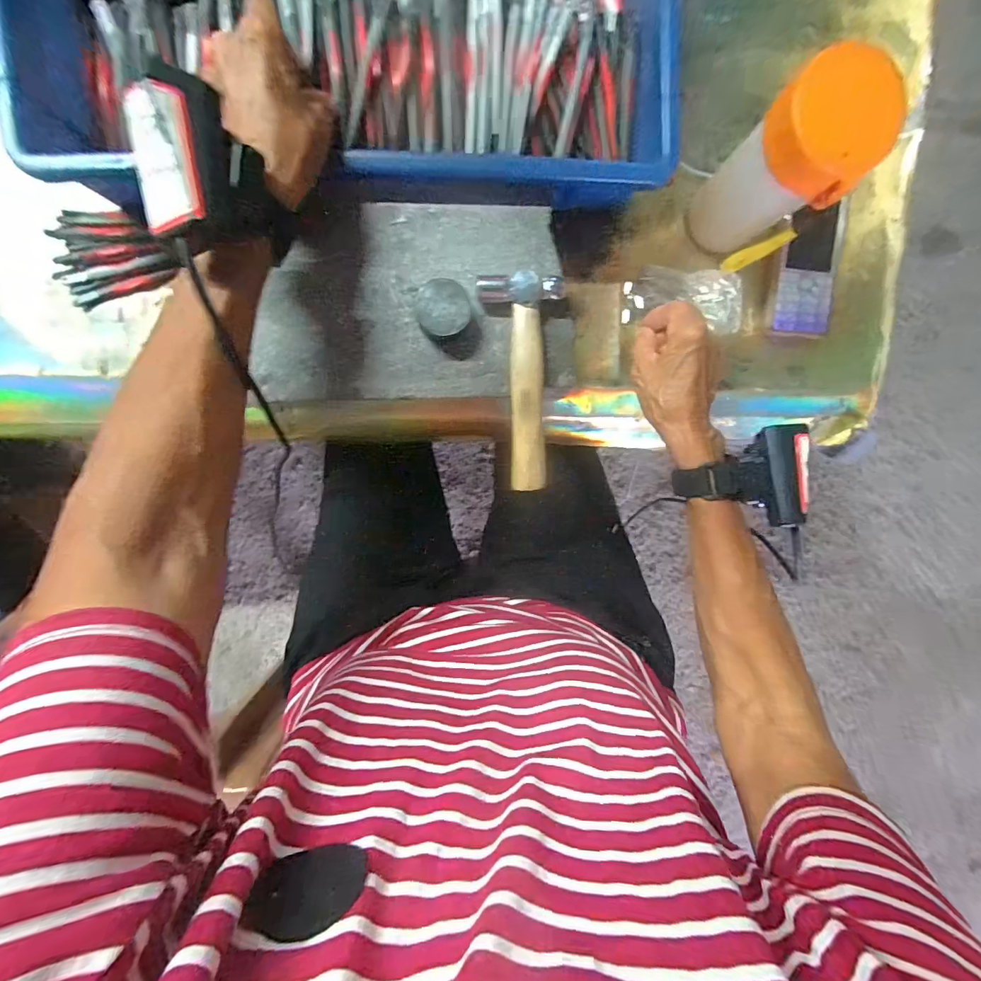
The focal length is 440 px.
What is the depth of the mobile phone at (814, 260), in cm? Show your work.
Edges: (818, 210), (797, 336)
Actual size across the view: about 10.9 cm
Apparent size = sqrt((818 - 797)^2 + (336 - 210)^2) = 128 px
Distance from the camera = focal length * actual size / apparent size = 440 * 10.9 / 128 = 37.5 cm
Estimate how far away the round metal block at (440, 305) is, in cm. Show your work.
Edges: (443, 278), (443, 340)
Actual size across the view: about 4.3 cm
Apparent size = 340 - 278 = 62 px
Distance from the camera = focal length * actual size / apparent size = 440 * 4.3 / 62 = 30.5 cm
